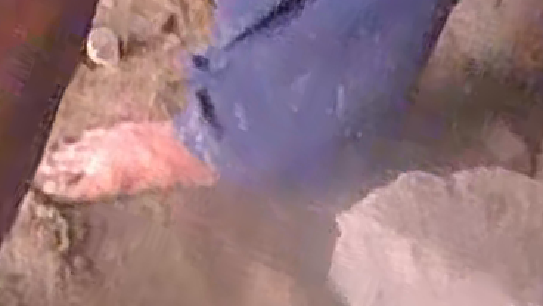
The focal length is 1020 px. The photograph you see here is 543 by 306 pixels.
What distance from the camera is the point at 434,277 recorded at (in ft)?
2.24

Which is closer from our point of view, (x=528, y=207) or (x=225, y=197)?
(x=528, y=207)

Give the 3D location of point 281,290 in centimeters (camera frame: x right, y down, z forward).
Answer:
(0.7, 10.0, 74.8)

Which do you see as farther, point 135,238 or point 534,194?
point 135,238

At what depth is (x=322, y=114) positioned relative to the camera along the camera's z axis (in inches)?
32.34

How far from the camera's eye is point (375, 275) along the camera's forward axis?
2.337ft

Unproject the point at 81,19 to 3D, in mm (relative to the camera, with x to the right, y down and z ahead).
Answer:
(-64, -45, 346)

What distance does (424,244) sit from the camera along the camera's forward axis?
69.0 cm

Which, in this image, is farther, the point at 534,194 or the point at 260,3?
the point at 260,3

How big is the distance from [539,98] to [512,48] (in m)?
0.06

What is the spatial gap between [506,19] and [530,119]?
10.7cm

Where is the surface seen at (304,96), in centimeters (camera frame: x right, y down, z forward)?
(2.6, -4.4, 82.2)

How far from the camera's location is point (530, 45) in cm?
106.6

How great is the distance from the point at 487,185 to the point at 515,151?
316mm

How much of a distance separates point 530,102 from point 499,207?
347 mm

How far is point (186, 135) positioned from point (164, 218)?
73mm

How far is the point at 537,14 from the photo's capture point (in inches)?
42.15

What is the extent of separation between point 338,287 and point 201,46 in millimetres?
254

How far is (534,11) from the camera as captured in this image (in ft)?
3.52

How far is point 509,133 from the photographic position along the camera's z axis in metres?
1.05

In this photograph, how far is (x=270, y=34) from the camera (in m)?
0.82
